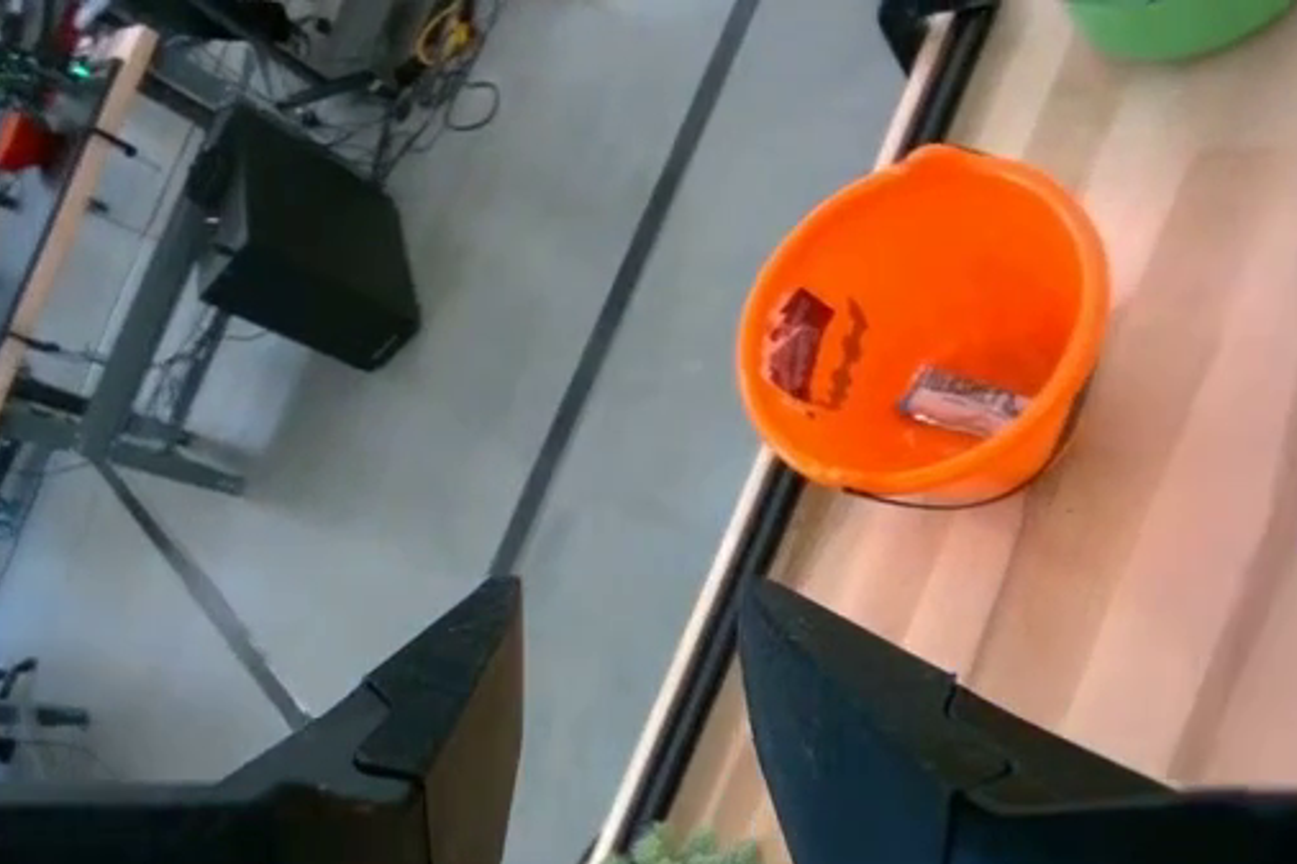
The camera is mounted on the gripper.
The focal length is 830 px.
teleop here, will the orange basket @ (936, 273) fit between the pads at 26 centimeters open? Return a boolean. true
